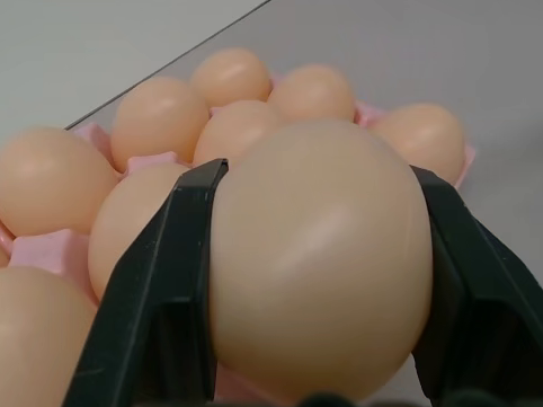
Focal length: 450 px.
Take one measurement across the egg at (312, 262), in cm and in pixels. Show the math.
Actual size ≈ 3.3 cm
Endpoints: (211, 262), (432, 262)
Size in the image = 432 - 211 = 221 px
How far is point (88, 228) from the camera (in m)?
0.14
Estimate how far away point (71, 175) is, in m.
0.14
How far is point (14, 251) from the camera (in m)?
0.12
